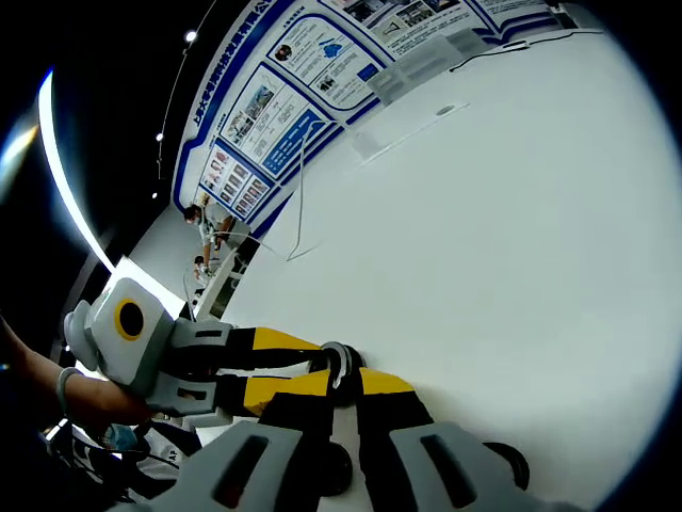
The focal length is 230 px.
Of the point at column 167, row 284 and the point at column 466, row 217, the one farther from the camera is the point at column 167, row 284.
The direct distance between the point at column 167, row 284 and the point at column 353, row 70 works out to 4.34 m.
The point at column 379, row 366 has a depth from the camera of 0.13 m.
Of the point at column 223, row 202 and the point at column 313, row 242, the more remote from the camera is the point at column 223, row 202.
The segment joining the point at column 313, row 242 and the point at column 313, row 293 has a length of 0.12 m.
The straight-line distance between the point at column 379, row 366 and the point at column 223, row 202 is 3.74 m.
